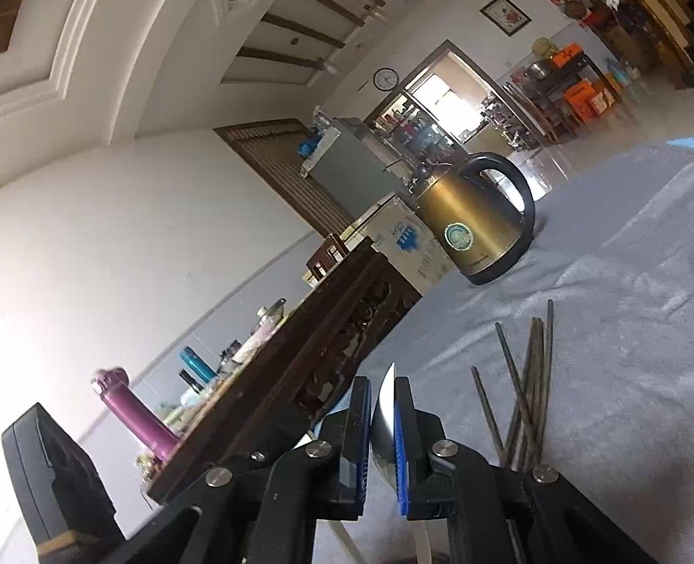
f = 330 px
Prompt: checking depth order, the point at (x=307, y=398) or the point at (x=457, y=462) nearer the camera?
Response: The point at (x=457, y=462) is in front.

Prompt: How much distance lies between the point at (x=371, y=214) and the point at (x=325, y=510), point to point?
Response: About 2209 mm apart.

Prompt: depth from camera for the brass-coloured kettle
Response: Somewhere near 515 mm.

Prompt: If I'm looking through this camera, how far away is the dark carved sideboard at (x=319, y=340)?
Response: 753 mm or so.

